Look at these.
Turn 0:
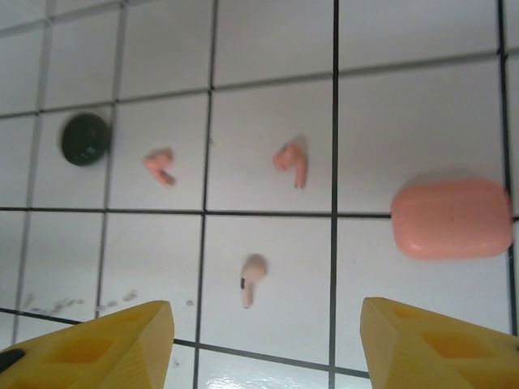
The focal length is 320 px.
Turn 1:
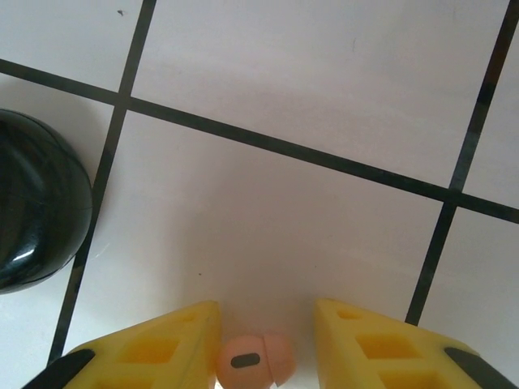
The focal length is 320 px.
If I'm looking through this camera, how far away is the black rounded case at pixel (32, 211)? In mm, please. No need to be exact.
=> About 80 mm.
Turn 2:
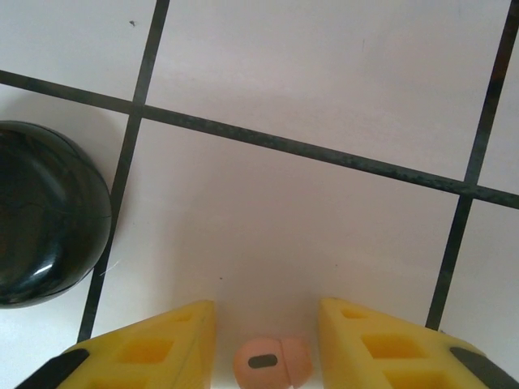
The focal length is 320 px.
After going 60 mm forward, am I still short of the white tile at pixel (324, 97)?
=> No.
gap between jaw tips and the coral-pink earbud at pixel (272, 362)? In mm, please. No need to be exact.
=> Distance is 13 mm.
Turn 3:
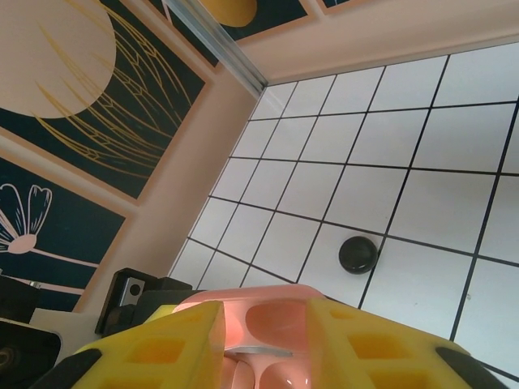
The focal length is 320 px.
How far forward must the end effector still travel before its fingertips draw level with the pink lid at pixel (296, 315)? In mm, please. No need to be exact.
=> Around 7 mm forward.
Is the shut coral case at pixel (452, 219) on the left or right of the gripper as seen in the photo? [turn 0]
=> It's right for the shut coral case at pixel (452, 219).
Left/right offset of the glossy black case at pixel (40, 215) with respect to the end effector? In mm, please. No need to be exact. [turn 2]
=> 57 mm to the left, more or less.
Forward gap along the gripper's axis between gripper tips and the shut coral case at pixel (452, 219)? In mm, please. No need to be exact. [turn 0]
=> 84 mm along the approach axis.
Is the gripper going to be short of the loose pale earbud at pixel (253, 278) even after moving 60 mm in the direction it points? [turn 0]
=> Yes.
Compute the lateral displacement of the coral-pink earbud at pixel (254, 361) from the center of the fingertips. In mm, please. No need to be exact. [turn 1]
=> It comes to 3 mm to the left.
